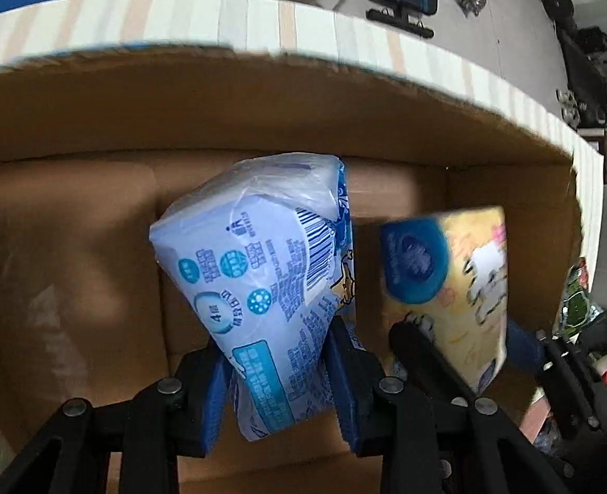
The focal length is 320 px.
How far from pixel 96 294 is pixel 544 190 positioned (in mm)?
263

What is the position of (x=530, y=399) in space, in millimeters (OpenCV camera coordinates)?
(153, 101, 156)

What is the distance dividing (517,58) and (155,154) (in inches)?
80.28

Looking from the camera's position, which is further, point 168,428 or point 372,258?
point 372,258

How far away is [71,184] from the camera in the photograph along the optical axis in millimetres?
137

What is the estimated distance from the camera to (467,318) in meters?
0.126

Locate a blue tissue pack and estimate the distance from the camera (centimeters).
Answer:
(269, 271), 9.4 centimeters

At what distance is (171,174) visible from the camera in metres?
0.156

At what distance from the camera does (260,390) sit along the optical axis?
100 mm

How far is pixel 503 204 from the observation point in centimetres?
17.4

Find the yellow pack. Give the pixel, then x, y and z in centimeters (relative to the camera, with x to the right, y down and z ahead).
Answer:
[457,287], at (6.5, 1.7, 12.3)

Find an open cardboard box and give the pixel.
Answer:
[222,108]

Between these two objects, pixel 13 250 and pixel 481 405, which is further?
pixel 13 250

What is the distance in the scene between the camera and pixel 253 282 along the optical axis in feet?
0.299

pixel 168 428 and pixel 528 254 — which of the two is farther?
pixel 528 254

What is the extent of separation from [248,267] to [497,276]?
0.381 ft

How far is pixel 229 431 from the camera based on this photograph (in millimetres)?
201

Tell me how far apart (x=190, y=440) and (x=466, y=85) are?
0.433 ft

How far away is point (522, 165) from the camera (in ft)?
0.505

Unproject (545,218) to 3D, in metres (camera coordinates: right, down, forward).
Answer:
(0.141, -0.015, 0.146)
